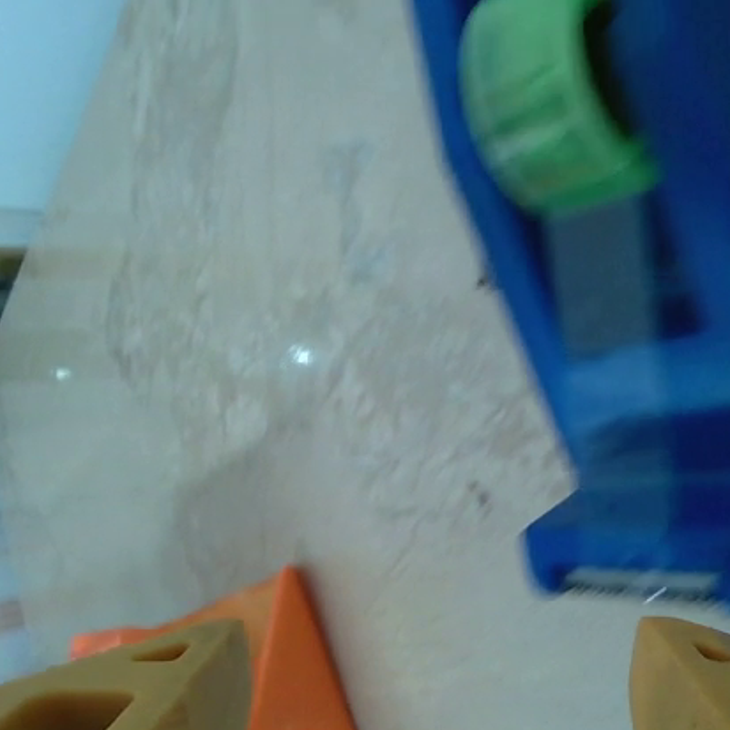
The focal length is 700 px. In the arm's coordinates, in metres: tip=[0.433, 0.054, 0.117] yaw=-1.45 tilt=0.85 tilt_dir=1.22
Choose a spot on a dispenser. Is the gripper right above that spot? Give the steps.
Dispenser: at (706, 299)
Spot straight below the gripper: (597, 579)
Gap right in the picture ≈ 0.013 m
Gap up in the picture ≈ 0.048 m
Picture right, in the arm's axes = (cos(yaw), sin(yaw)) = (cos(-1.45), sin(-1.45)) = (0.121, -0.993)
Picture up, in the arm's axes = (-sin(yaw), cos(yaw)) = (0.993, 0.121)
Move = gap right · picture right + gap up · picture up = 0.013 · (0.121, -0.993) + 0.048 · (0.993, 0.121) = (0.049, -0.007) m
New position = tip + move = (0.433, 0.054) + (0.049, -0.007) = (0.482, 0.047) m
Length of the move = √(0.049² + (-0.007)²) = 0.049 m
Lined up (within 0.02 m)? 0.049 ≥ 0.02, so no
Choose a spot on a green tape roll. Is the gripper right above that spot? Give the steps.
Green tape roll: at (550, 94)
Spot straight below the gripper: (597, 579)
Gap right in the picture ≈ -0.003 m
Gap up in the picture ≈ 0.078 m
Picture right, in the arm's axes = (cos(yaw), sin(yaw)) = (cos(-1.45), sin(-1.45)) = (0.121, -0.993)
Picture up, in the arm's axes = (-sin(yaw), cos(yaw)) = (0.993, 0.121)
Move = gap right · picture right + gap up · picture up = -0.003 · (0.121, -0.993) + 0.078 · (0.993, 0.121) = (0.077, 0.012) m
New position = tip + move = (0.433, 0.054) + (0.077, 0.012) = (0.510, 0.066) m
Length of the move = √(0.077² + 0.012²) = 0.078 m
Lined up (within 0.02 m)? 0.078 ≥ 0.02, so no
